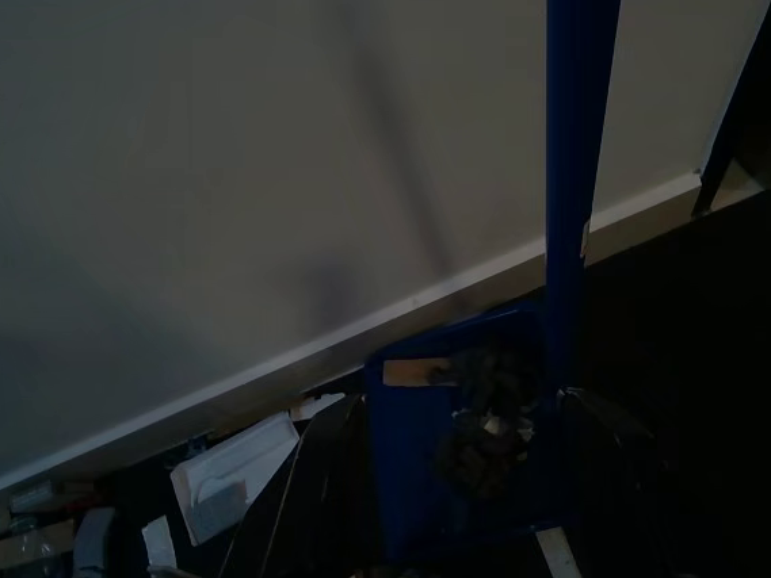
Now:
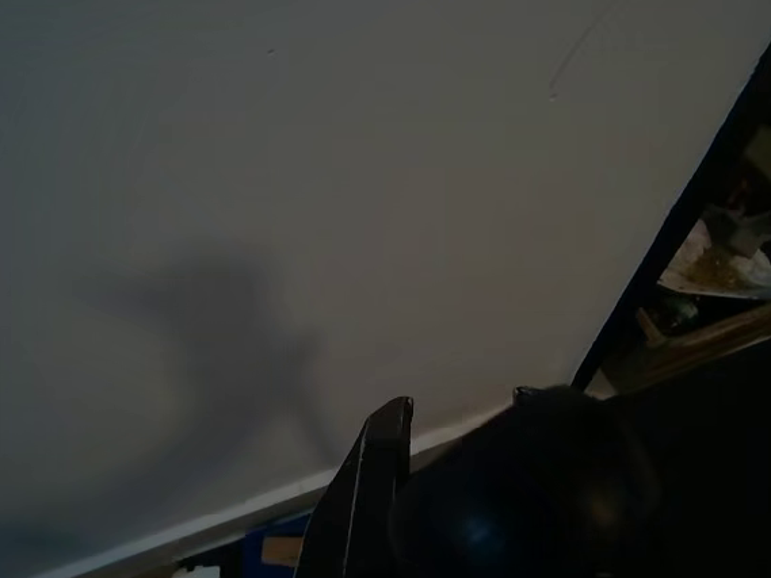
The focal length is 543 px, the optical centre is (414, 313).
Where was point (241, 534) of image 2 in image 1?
[361, 364]
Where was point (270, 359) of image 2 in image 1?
[371, 77]
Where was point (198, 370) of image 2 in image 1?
[299, 87]
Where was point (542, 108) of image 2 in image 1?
out of view
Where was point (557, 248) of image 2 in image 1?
out of view
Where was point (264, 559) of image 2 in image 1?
[386, 382]
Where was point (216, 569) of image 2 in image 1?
[340, 395]
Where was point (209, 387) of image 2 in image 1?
[312, 119]
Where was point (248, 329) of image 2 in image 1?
[345, 21]
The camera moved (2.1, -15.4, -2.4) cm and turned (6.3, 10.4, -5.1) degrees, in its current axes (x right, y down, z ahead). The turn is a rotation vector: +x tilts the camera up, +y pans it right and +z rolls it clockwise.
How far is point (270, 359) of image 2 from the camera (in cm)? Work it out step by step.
In image 1: (371, 77)
Lens distortion: small
Without the rotation = (371, 77) rotated by (-6.3, -10.4, 5.1) degrees = (292, 133)
Parallax in y = 133 − 359 = -226 px
Pixels from centre = 133 − 313 = -180 px
Depth = (focal length × move down − pixels from centre × move ahead) ÷ parallax = (543 × (-15.4) − (-180) × (-2.4)) ÷ (-226) = (-8362.2 − 432) ÷ (-226) = -8794.2 ÷ (-226) = 38.9 cm
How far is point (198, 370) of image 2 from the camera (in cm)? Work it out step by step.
In image 1: (299, 87)
Lens distortion: small
Without the rotation = (299, 87) rotated by (-6.3, -10.4, 5.1) degrees = (217, 131)
Parallax in y = 131 − 370 = -239 px
Pixels from centre = 131 − 313 = -182 px
Depth = (focal length × move down − pixels from centre × move ahead) ÷ parallax = (543 × (-15.4) − (-182) × (-2.4)) ÷ (-239) = (-8362.2 − 436.8) ÷ (-239) = -8799 ÷ (-239) = 36.8 cm
